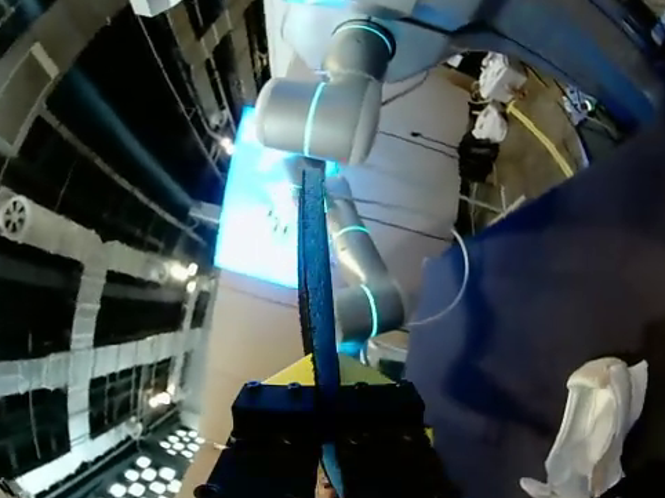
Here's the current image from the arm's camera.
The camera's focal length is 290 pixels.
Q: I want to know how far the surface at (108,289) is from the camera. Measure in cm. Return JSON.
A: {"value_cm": 468.9}
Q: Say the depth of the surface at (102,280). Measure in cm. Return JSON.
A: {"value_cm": 453.0}
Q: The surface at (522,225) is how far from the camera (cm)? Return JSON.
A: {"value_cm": 53.7}
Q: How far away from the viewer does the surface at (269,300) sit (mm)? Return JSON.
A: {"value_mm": 2265}
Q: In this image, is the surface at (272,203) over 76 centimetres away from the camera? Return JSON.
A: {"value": true}
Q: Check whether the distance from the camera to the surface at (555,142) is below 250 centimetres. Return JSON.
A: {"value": true}
